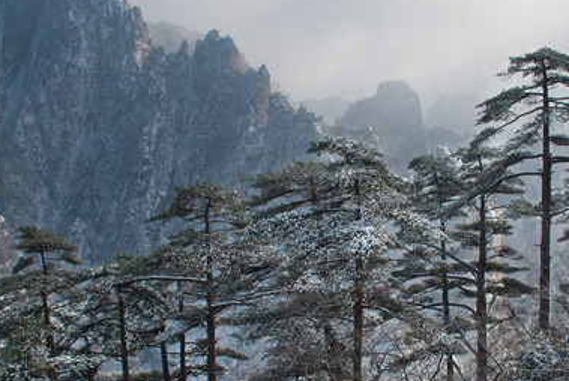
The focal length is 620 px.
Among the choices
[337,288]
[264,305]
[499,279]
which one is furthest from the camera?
[499,279]

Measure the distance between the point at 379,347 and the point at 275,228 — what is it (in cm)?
819

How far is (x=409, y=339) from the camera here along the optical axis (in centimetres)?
1481

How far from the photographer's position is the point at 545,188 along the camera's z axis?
54.4ft

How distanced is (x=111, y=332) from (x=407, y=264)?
8707 mm

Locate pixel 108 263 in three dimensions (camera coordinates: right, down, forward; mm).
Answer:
(-4434, 1910, 16785)

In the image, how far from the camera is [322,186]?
14.4 meters

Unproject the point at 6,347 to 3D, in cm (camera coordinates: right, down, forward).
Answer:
(-582, 337, 1407)

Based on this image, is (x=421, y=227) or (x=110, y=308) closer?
(x=421, y=227)

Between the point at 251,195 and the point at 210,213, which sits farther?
the point at 251,195

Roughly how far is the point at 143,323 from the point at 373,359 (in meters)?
5.58

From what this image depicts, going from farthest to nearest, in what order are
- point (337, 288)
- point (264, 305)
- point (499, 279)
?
point (499, 279), point (264, 305), point (337, 288)

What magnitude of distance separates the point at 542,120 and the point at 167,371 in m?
13.3

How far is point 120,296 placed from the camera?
50.6 ft

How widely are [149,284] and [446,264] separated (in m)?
8.32

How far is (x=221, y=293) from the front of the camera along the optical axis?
1535cm

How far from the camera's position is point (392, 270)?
1505 centimetres

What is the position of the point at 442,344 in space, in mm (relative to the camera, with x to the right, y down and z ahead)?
(3633, 3535, 13765)

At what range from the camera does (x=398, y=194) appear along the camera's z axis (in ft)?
45.8

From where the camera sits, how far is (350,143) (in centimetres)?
1375

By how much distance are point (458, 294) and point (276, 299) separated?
22.4 ft

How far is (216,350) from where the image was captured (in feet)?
53.7
